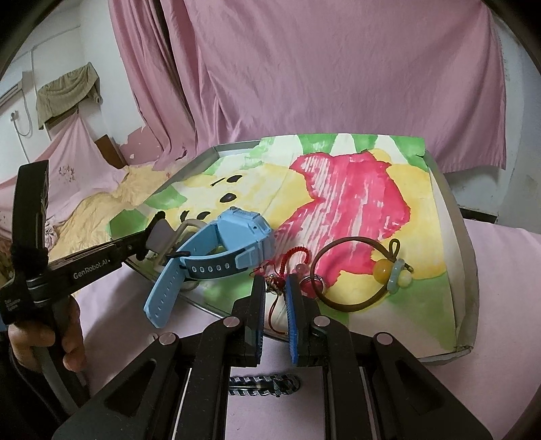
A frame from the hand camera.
### Is it the case that pixel (255, 104) is closer to the camera than pixel (262, 248)? Answer yes or no.
no

### From this vantage point, how far off is pixel (237, 118)?
~0.808 m

### How much distance separates the camera from pixel (368, 130)?
~0.719 m

